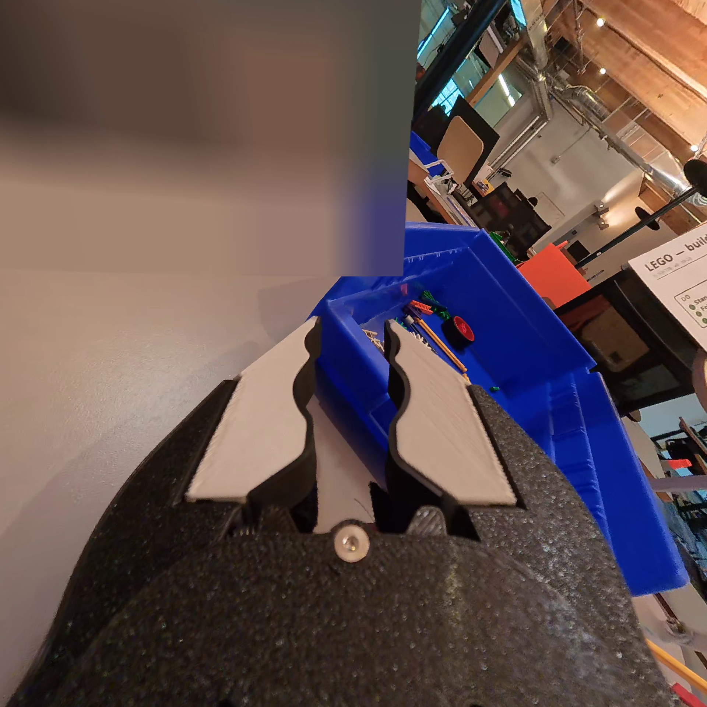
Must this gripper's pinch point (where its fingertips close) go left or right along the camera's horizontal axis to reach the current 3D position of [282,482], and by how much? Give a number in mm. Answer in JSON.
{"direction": "left", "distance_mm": 16}

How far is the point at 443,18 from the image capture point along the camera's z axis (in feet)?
15.861

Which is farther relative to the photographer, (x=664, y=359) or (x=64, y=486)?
(x=664, y=359)

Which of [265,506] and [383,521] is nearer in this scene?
[265,506]

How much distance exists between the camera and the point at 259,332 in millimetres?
192

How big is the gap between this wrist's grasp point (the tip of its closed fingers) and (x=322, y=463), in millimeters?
82

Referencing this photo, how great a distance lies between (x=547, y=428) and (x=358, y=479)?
21.3cm

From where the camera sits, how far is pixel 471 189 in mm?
3838

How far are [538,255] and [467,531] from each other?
71.31 inches

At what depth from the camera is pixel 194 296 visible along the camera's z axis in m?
0.176

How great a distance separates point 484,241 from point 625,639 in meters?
0.387

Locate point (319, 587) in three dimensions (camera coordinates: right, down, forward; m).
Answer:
(-0.005, 0.036, 0.046)

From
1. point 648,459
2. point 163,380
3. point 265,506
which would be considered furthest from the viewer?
point 648,459

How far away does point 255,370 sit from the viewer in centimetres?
9.8

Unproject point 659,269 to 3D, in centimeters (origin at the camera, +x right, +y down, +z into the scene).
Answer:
(24.6, -6.7, 23.9)

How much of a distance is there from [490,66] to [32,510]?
253.5 cm

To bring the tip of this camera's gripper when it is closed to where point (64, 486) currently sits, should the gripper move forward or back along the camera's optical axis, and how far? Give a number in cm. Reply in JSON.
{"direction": "back", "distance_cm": 5.1}

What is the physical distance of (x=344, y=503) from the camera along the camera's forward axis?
164mm

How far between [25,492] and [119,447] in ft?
0.086

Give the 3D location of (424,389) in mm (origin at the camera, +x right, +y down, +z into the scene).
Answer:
(22, 11, 92)

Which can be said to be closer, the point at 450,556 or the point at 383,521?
the point at 450,556

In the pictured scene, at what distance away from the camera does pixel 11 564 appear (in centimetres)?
8.6

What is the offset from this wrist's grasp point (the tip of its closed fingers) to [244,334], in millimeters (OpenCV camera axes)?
(-68, 3, 31)

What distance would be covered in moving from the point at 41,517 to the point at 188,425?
6.8cm

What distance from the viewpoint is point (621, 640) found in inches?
1.74

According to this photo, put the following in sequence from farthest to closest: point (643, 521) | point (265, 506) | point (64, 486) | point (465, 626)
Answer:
1. point (643, 521)
2. point (64, 486)
3. point (265, 506)
4. point (465, 626)

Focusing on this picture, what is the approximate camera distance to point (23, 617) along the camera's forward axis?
83 mm
